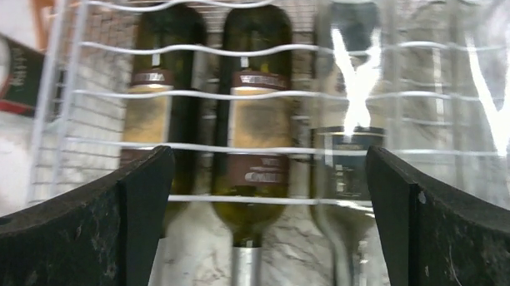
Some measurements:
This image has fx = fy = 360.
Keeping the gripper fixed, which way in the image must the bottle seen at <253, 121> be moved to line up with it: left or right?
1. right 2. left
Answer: 1
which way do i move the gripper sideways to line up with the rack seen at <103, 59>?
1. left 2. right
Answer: 1
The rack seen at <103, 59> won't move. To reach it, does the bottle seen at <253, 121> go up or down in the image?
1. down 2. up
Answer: 2
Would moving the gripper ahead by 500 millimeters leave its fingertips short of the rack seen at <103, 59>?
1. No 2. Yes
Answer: 1
